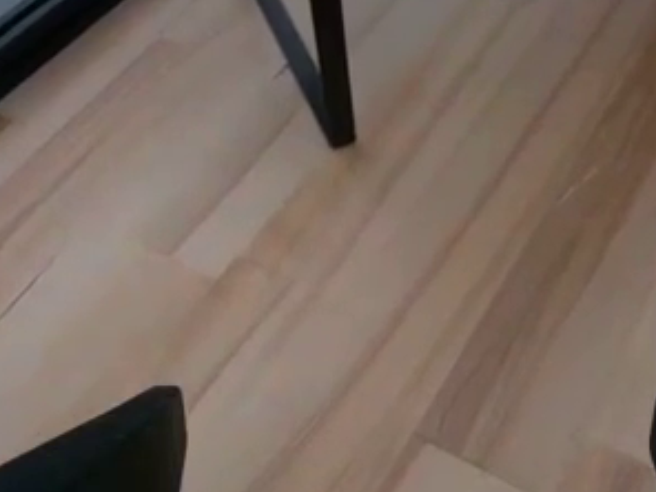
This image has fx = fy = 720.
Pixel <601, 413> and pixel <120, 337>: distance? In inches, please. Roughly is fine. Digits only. 6
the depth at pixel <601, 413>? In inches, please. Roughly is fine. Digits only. 9
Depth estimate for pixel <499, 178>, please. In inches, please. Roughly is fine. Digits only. 11
